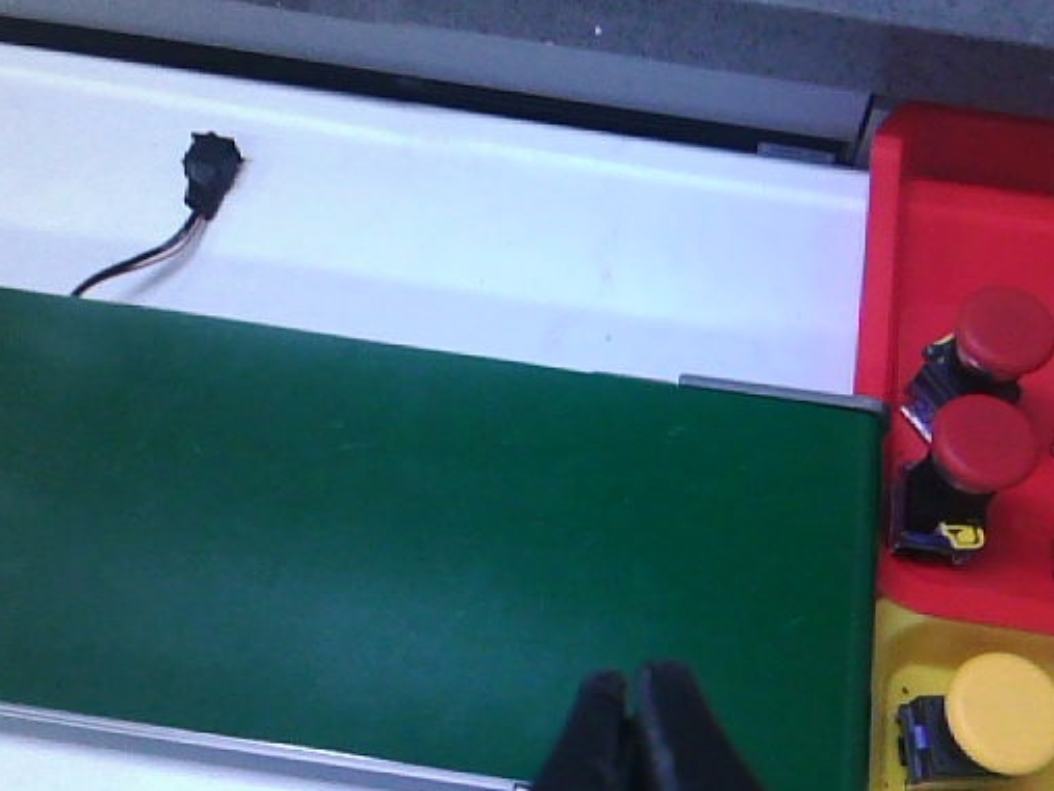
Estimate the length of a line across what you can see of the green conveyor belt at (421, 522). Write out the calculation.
True size ≈ 14.3 cm
Endpoints: (388, 757), (445, 356)
Apparent size = √((445 − 388)² + (757 − 356)²) = 405 px
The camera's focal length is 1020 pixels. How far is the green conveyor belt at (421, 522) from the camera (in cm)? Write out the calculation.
Distance = focal length × true size / apparent size = 1020 × 14.3 / 405 = 36.0 cm
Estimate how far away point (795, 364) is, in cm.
46.4
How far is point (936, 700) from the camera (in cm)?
35.7
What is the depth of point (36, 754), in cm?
38.5
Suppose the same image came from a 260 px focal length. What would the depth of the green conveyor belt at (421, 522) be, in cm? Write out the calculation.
Distance = focal length × true size / apparent size = 260 × 14.3 / 405 = 9.2 cm
